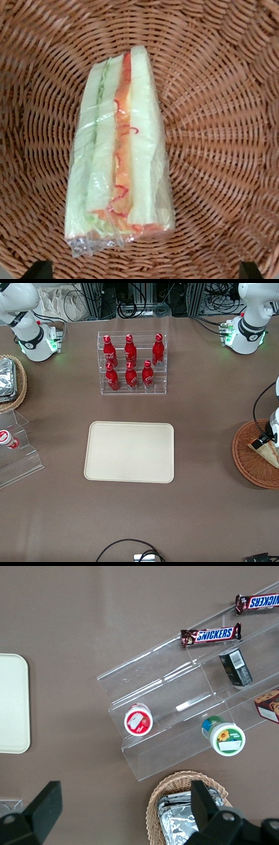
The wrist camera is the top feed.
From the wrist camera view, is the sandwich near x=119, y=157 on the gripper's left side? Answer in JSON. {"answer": true}
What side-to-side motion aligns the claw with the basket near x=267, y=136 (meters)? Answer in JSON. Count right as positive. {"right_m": 0.093}
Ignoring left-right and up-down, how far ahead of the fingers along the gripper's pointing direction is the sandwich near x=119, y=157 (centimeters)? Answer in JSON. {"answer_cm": 2.9}
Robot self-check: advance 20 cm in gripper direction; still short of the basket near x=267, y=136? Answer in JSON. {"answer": false}
